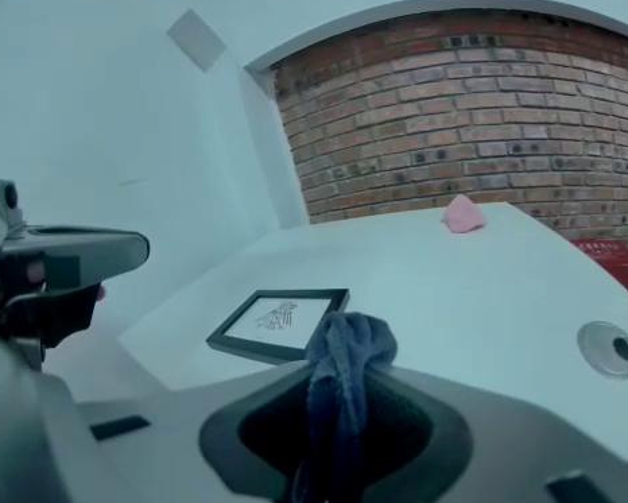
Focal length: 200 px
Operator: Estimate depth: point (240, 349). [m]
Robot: 0.204 m
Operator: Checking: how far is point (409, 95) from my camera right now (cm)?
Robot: 58.1 cm
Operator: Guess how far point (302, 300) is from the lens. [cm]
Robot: 26.3 cm
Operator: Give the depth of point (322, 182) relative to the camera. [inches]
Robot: 33.5 in
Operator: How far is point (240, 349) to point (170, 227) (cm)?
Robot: 52.5 cm
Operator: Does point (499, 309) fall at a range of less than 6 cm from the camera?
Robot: No
